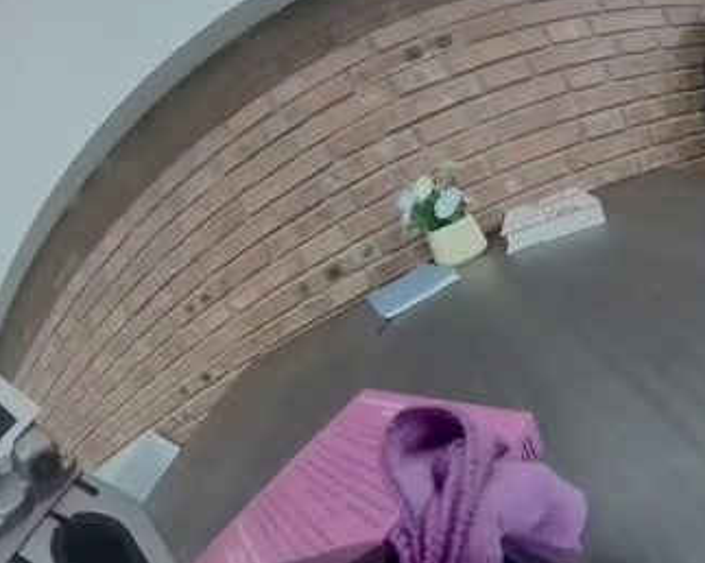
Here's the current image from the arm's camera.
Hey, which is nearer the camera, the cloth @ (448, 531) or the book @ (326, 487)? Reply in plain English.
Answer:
The cloth.
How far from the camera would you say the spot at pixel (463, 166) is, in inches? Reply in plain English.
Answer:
I'd estimate 28.9 inches.
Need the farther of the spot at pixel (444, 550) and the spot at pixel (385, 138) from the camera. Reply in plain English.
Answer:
The spot at pixel (385, 138) is further away.
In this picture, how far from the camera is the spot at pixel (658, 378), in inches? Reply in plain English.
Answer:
5.2 inches, roughly.
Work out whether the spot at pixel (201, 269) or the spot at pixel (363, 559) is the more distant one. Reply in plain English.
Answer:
The spot at pixel (201, 269) is farther.
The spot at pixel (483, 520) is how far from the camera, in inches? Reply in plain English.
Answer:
I'd estimate 2.5 inches.
